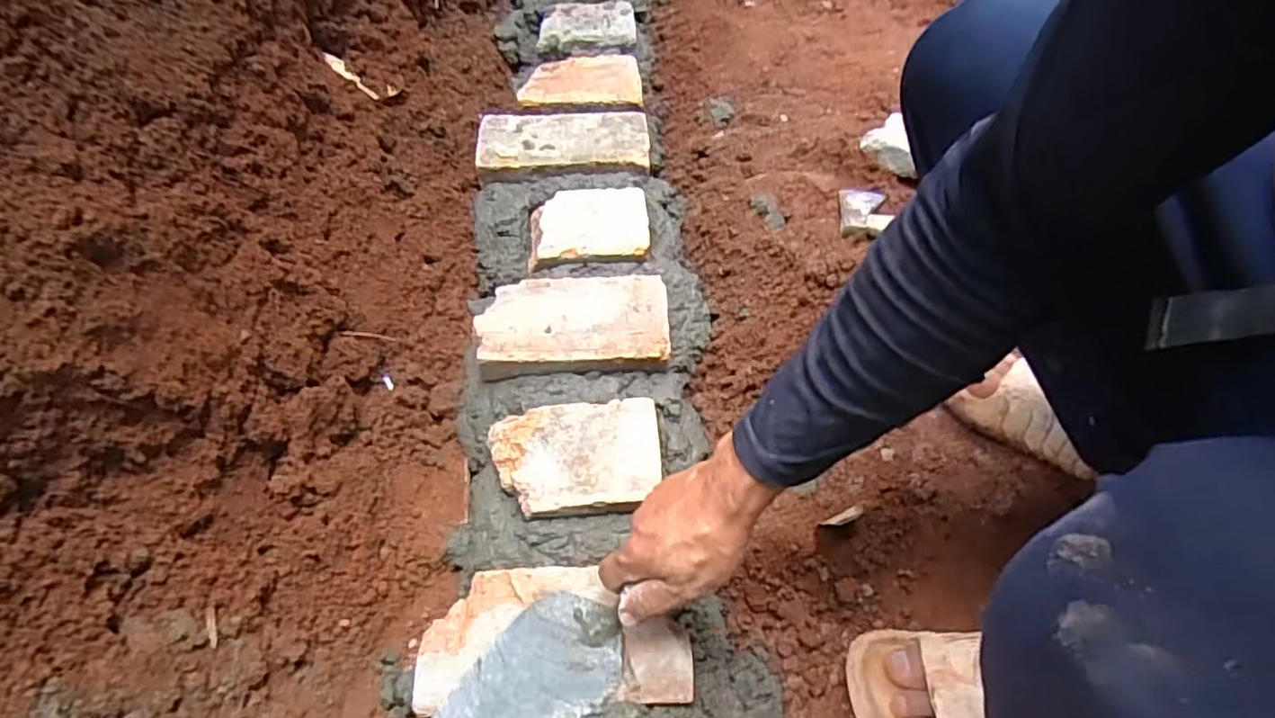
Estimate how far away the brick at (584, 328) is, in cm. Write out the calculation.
Edges: (472, 331), (668, 315)
Real size ≈ 20.9 cm
Size in pixels = √((668 − 472)² + (331 − 315)²) = 197 px
Focal length ≈ 660 px
Distance = focal length × real size ÷ size in pixels = 660 × 20.9 ÷ 197 = 70.0 cm
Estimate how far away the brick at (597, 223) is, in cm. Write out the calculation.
Edges: (530, 232), (649, 220)
Real size ≈ 14.3 cm
Size in pixels = √((649 − 530)² + (232 − 220)²) = 120 px
Distance = focal length × real size ÷ size in pixels = 660 × 14.3 ÷ 120 = 78.7 cm
